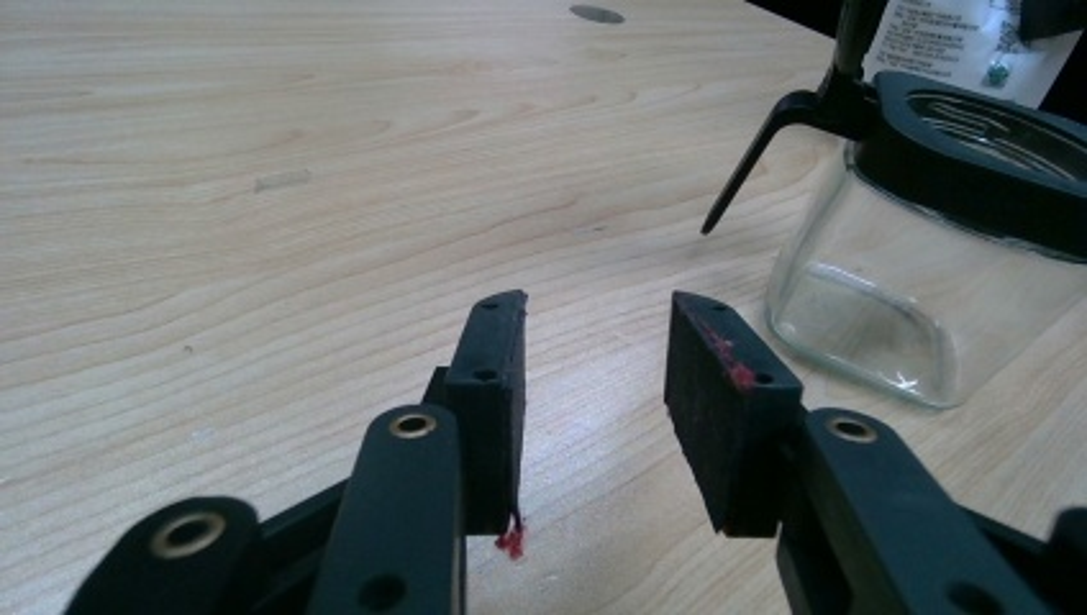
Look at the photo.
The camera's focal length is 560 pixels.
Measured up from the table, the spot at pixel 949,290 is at 4.7 centimetres.
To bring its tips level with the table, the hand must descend 5.2 centimetres.
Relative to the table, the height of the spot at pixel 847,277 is 3.8 centimetres.
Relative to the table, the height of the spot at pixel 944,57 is 6.6 centimetres.
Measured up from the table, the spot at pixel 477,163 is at 0.0 centimetres.
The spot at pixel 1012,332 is 4.1 centimetres above the table.
